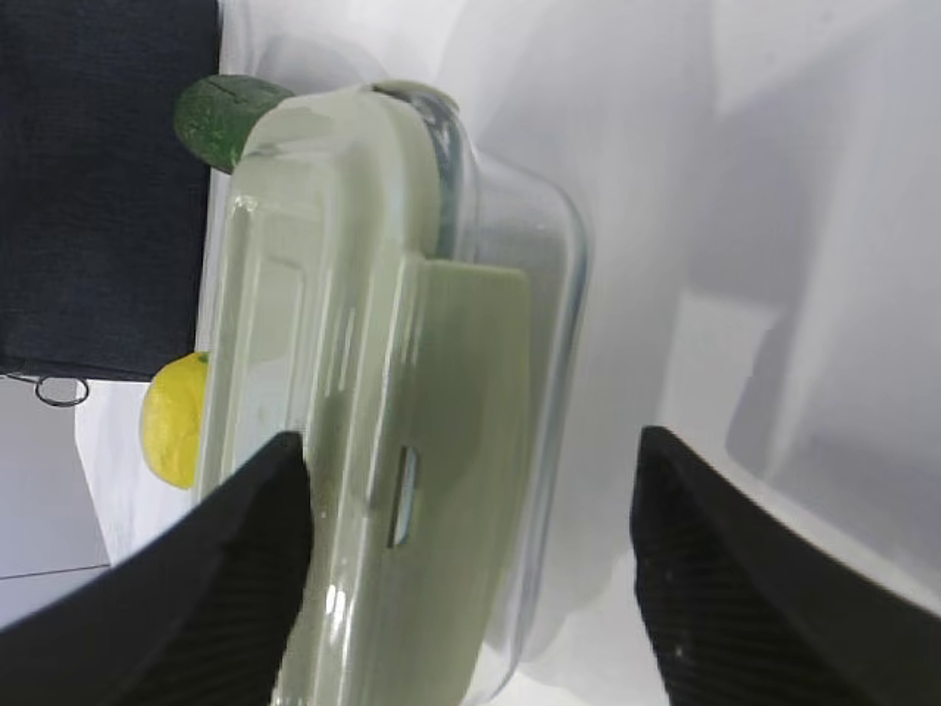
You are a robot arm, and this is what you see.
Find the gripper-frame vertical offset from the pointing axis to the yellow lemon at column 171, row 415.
3.9 inches down
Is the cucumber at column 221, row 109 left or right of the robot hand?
left
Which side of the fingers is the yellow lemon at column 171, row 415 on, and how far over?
5.1 inches left
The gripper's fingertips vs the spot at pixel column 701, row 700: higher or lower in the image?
higher
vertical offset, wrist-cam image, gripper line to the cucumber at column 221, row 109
1.3 inches up
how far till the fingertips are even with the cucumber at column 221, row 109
approximately 7.8 inches
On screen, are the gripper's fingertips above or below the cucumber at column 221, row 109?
below
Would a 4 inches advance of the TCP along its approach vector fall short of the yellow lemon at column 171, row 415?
yes
